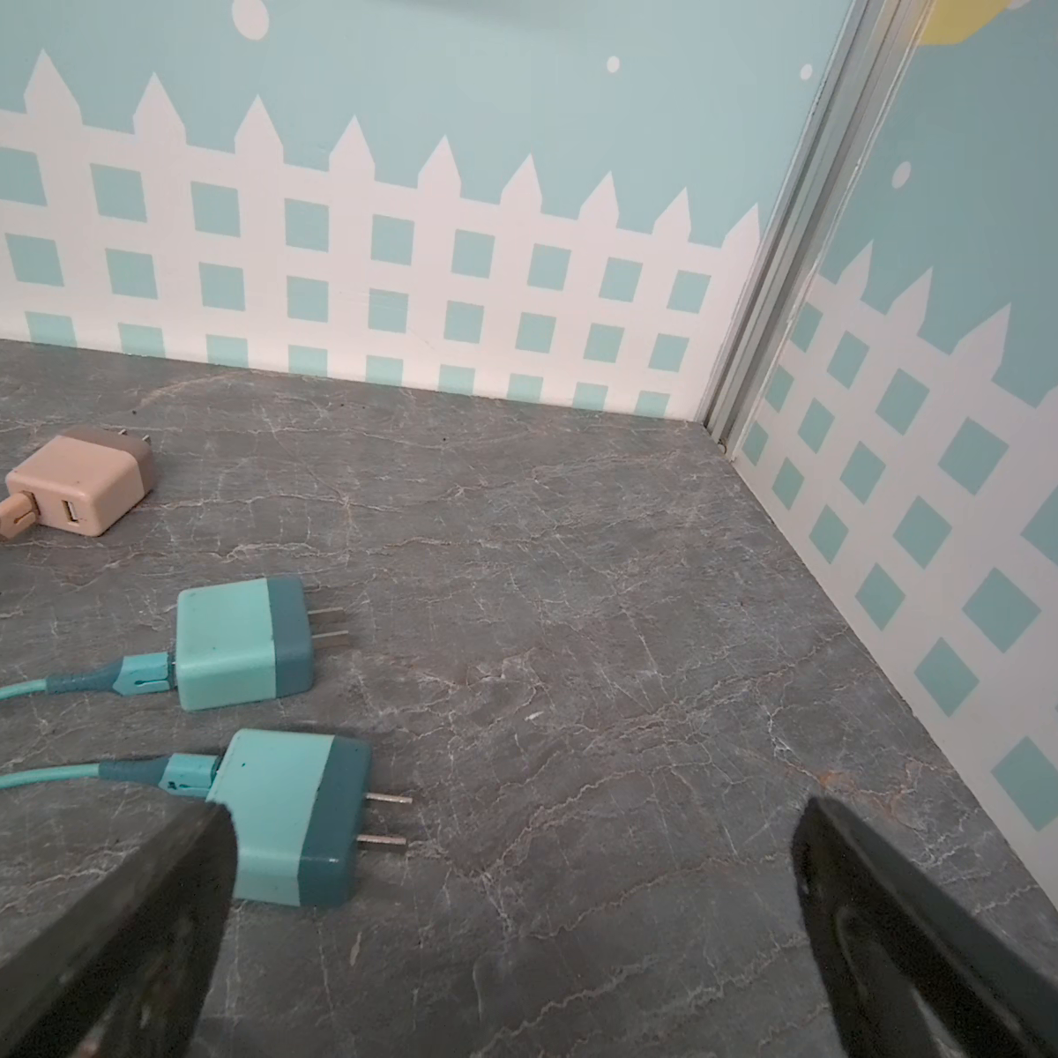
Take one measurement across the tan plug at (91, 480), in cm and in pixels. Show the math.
True span ~ 4.8 cm
Edge pixels: (53, 437), (123, 516)
Apparent span = sqrt((123 - 53)**2 + (516 - 437)**2) = 106 px
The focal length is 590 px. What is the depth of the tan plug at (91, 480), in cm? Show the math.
Distance = focal length * true span / apparent span = 590 * 4.8 / 106 = 26.7 cm
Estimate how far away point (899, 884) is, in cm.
7.3
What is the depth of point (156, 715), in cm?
21.9
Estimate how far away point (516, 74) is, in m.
0.39
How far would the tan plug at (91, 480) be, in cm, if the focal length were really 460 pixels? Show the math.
Distance = focal length * true span / apparent span = 460 * 4.8 / 106 = 20.8 cm
